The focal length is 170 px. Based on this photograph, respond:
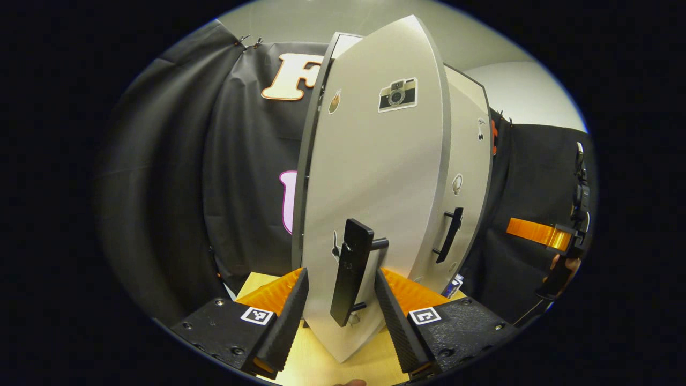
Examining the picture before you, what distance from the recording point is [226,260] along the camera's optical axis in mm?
659

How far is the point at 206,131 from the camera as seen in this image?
50.9 centimetres

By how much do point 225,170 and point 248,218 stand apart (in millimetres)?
258

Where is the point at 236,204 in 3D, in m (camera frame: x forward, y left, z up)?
(0.636, 0.452, -0.039)

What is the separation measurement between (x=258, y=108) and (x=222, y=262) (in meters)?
0.835

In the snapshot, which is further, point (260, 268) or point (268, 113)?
point (260, 268)

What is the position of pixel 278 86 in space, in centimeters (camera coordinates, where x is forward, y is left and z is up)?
(55.7, 27.1, 53.5)

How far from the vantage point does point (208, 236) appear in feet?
2.012

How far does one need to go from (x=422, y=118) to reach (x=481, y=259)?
3.258ft

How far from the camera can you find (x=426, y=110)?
9.6 cm

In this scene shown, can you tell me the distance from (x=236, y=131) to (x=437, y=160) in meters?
0.740

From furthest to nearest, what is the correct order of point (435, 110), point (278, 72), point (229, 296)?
point (229, 296), point (278, 72), point (435, 110)

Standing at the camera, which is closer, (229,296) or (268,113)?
(268,113)

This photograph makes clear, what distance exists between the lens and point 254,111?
56.4 centimetres

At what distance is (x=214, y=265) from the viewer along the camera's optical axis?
62.6 centimetres

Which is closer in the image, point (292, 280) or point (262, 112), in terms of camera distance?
point (292, 280)

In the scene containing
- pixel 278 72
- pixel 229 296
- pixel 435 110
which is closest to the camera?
pixel 435 110

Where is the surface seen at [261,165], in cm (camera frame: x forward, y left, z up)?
(62.6, 32.3, 13.9)

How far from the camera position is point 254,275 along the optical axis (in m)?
0.765

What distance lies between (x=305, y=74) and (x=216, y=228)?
87.8 cm

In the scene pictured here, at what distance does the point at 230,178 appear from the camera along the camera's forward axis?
1.984 feet

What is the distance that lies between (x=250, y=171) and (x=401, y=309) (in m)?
0.708

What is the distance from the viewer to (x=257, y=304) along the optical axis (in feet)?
0.232
